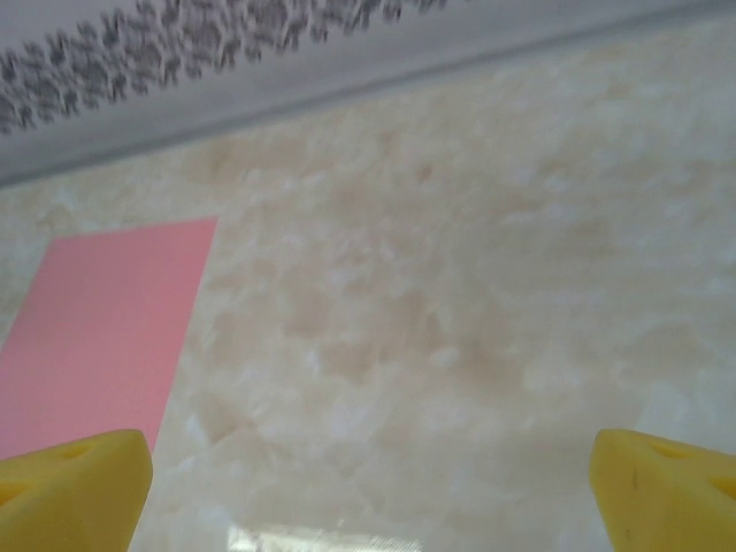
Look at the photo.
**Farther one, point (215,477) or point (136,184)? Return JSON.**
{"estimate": "point (136,184)"}

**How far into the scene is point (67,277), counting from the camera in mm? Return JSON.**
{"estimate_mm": 367}

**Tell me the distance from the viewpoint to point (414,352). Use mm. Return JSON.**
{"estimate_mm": 250}

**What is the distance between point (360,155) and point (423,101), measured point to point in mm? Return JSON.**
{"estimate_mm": 62}

